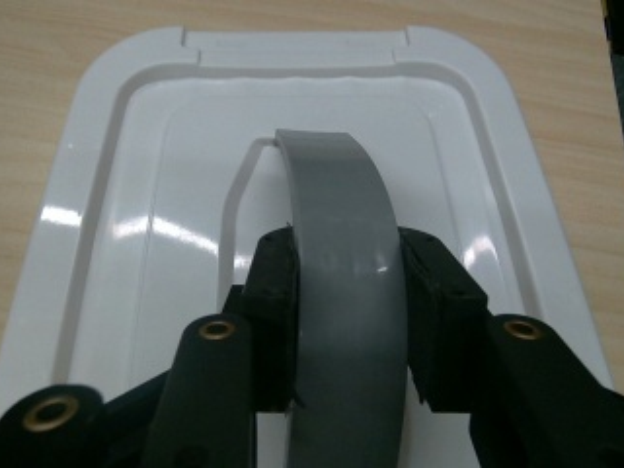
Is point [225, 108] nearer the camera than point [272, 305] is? no
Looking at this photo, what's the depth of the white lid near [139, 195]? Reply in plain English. The white lid near [139, 195] sits about 14.8 cm away.
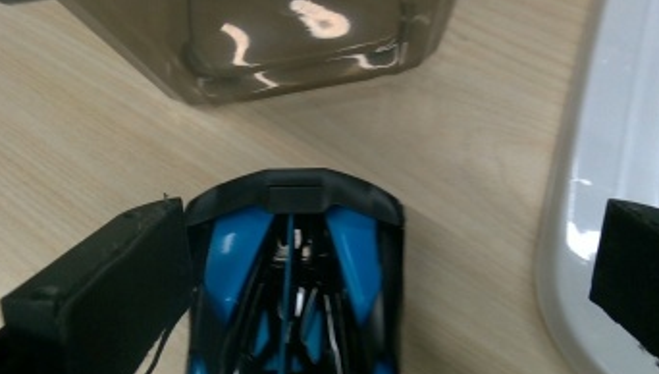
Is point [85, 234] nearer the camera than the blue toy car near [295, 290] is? no
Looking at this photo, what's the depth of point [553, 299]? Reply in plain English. Point [553, 299] sits about 13.6 cm away.
